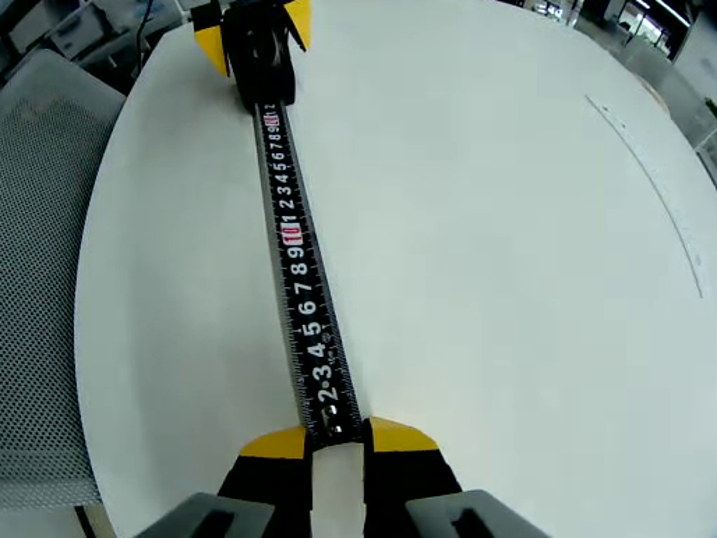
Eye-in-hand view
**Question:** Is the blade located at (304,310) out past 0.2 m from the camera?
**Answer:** no

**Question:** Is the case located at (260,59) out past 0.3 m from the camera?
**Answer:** no

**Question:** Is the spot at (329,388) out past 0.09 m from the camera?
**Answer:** yes

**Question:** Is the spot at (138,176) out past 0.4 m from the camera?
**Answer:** no

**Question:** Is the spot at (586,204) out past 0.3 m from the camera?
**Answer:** no

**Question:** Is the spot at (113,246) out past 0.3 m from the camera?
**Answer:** no

